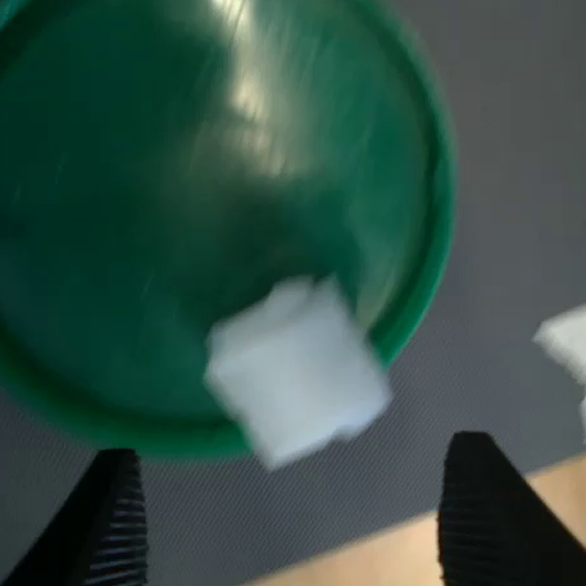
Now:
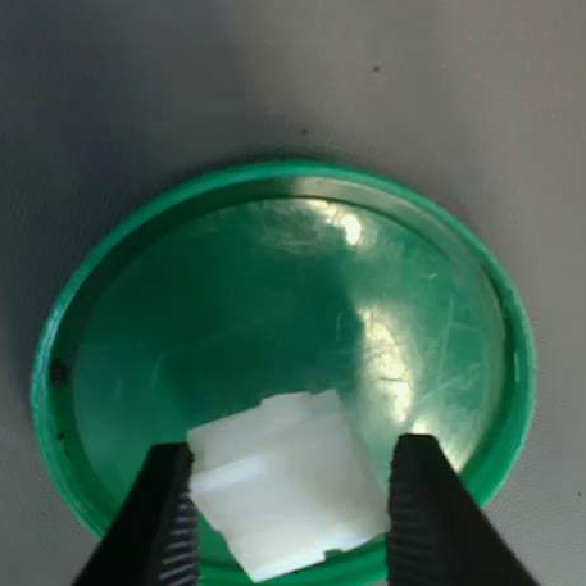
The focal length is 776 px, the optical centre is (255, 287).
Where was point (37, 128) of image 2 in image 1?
out of view
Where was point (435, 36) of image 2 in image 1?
out of view
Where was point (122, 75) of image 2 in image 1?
out of view
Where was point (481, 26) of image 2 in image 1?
out of view
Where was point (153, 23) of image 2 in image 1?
out of view
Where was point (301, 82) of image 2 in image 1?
out of view
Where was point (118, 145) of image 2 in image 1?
out of view
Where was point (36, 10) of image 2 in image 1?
out of view
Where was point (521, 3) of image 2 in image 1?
out of view
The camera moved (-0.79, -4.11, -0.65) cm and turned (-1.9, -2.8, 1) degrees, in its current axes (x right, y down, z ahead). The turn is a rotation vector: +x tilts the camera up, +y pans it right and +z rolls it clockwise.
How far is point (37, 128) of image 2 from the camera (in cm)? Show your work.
In image 1: out of view, so can't triangulate
Estimated depth ≈ 12.0 cm
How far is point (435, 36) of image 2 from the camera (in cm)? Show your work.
In image 1: out of view, so can't triangulate
Estimated depth ≈ 11.9 cm
